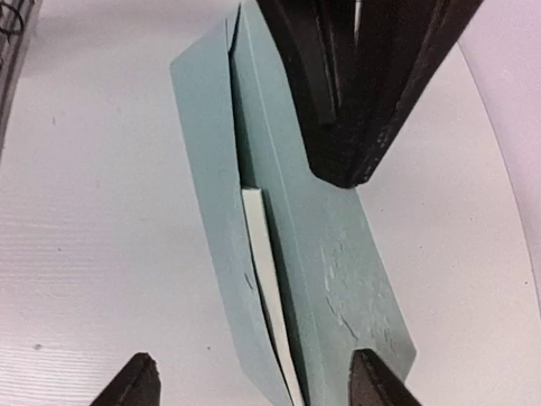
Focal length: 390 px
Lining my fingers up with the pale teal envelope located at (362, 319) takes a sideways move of 3 cm to the right.
